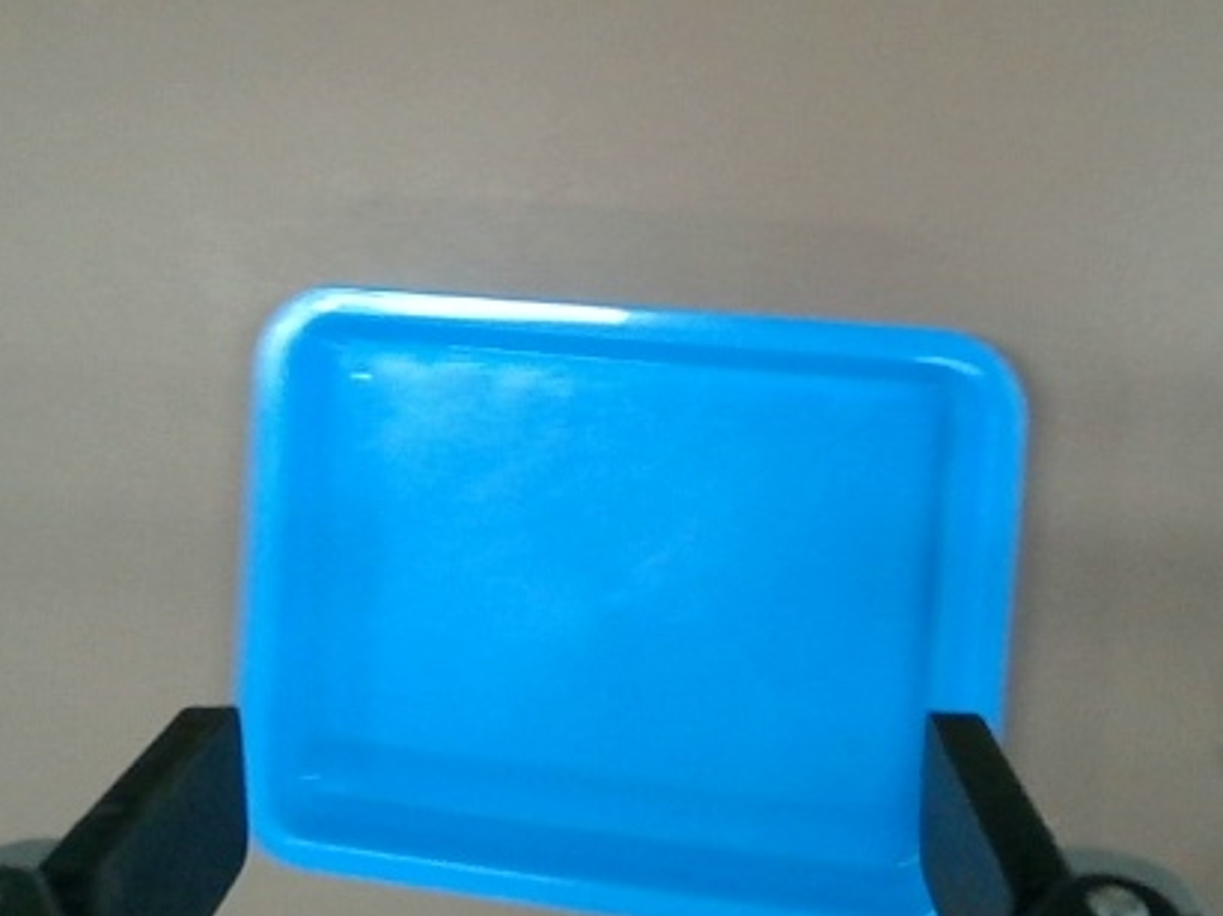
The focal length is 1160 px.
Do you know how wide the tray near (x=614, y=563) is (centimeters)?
About 33.8 centimeters, judging by the image.
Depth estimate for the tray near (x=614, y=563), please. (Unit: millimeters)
524 millimeters from the camera.
